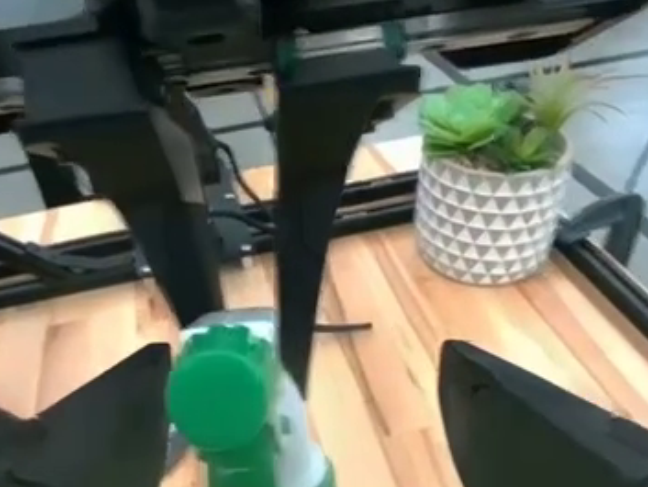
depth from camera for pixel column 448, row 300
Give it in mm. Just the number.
583

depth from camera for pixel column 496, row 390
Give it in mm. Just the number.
88

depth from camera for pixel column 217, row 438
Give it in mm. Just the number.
79

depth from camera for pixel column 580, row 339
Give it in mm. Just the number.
538

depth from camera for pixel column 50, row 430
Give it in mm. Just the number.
65

